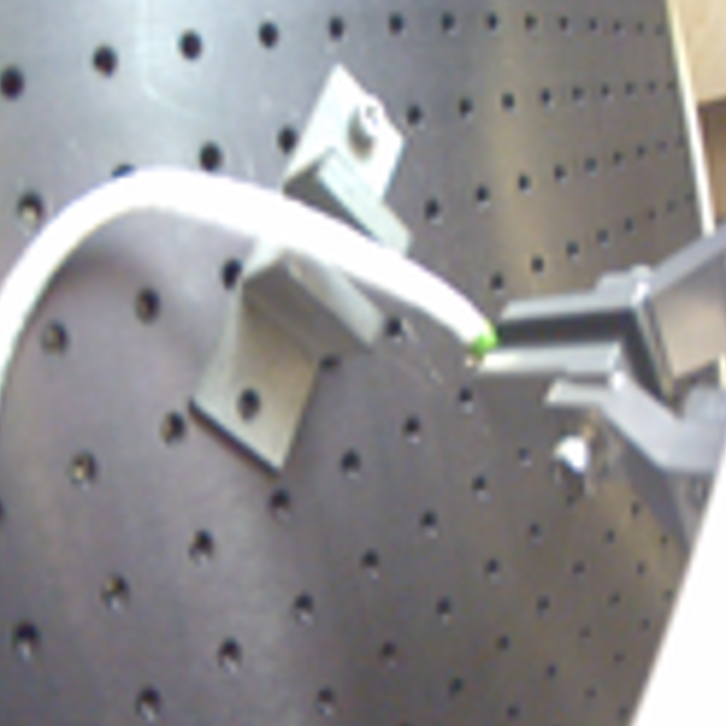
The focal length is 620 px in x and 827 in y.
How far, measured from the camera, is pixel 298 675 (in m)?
0.18

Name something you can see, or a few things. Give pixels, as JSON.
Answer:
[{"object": "cable", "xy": [168, 203]}]

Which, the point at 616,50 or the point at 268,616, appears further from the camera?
the point at 616,50

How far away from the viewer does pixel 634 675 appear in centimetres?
28.9

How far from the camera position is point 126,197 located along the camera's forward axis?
0.14 meters

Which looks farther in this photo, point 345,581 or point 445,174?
point 445,174

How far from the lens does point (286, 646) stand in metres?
0.18

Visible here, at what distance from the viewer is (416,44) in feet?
0.68

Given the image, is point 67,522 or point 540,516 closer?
point 67,522

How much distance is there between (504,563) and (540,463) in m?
0.04

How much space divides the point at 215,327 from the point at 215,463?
0.091ft

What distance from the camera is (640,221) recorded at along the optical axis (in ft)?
0.96

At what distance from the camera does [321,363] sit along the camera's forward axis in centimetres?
18.6

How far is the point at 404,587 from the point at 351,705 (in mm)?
35

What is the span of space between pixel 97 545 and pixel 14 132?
81 mm

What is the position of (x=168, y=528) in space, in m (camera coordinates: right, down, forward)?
(-0.052, 0.033, 0.157)

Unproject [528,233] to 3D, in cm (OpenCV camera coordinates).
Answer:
(6.6, -3.9, 23.9)

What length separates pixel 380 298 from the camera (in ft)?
0.65
